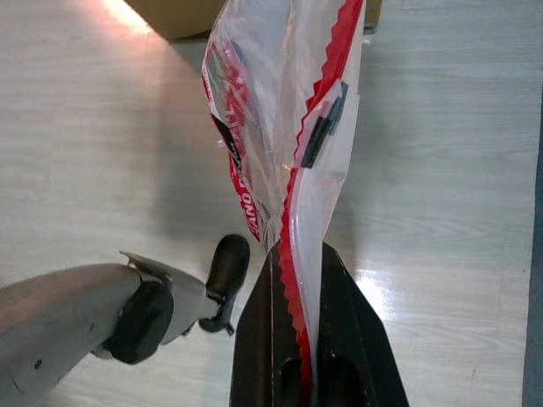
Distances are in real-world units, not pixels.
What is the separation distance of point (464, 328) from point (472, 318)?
0.020 meters

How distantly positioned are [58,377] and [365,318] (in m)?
0.264

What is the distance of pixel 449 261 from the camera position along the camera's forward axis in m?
0.611

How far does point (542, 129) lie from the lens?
0.599 m

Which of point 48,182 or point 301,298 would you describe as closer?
point 301,298

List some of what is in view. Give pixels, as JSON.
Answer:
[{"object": "red-and-clear wrapper", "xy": [282, 107]}]

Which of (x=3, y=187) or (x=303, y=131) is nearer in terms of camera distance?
(x=303, y=131)

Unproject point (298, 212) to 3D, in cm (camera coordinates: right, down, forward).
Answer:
(0.5, 0.2, 7.2)

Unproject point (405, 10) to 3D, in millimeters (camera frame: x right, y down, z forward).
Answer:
(255, -367, 671)

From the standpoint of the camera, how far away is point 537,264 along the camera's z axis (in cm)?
58.4

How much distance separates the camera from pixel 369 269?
63.6 cm

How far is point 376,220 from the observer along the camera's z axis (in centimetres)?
64.3

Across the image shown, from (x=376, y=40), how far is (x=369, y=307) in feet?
2.335

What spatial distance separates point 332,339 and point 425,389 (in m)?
0.657

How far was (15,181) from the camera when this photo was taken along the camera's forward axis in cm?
82.6

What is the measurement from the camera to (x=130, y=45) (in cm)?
80.4

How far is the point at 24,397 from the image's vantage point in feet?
0.716

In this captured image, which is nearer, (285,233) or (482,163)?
(285,233)
